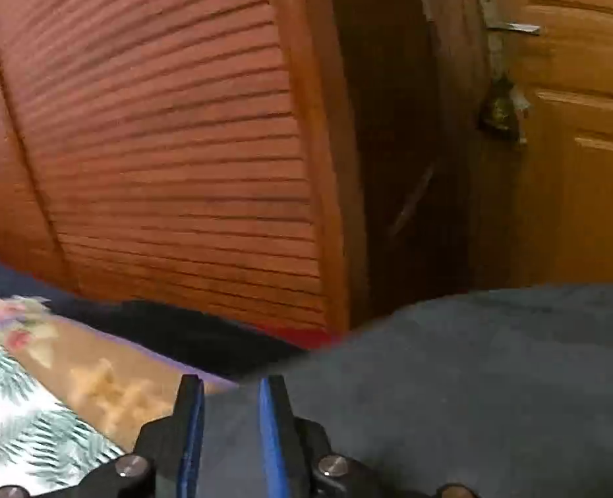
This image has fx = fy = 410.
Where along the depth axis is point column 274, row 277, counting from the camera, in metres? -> Somewhere near 0.537 m.
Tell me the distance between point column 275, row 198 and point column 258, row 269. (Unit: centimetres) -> It comes to 11.5 cm.
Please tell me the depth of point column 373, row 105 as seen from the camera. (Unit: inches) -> 16.7 in from the camera.
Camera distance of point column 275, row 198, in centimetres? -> Estimated at 47.6 cm.
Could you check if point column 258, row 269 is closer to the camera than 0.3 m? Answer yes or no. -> no
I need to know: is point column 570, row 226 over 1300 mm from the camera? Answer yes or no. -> no
